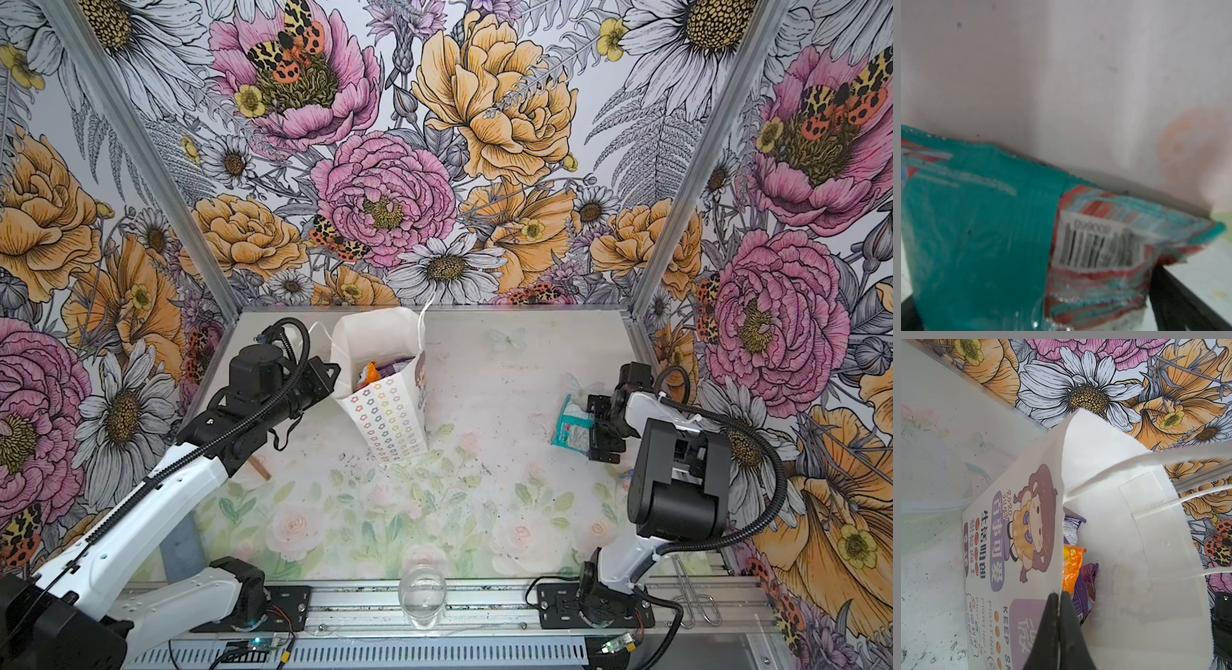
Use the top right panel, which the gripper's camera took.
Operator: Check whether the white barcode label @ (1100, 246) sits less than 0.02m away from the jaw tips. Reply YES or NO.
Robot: NO
